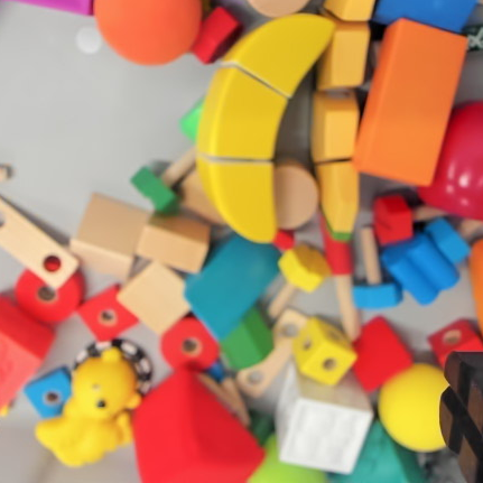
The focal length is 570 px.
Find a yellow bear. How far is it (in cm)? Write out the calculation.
Position in the image: (92, 427)
Edges: (54, 454), (134, 374)
Size in the image = √((134 - 54)² + (454 - 374)²) = 113 px
Actual size ≈ 8.1 cm
Distance = focal length · actual size / size in the image = 570 · 8.1 / 113 = 40.9 cm
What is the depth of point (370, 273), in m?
0.404
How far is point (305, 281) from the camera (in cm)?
39.2
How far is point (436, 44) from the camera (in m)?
0.336
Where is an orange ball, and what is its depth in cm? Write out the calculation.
Position in the image: (147, 0)
Edges: (94, 9), (201, 9)
Size in the image = 201 - 94 = 107 px
Actual size ≈ 5.8 cm
Distance = focal length · actual size / size in the image = 570 · 5.8 / 107 = 30.9 cm
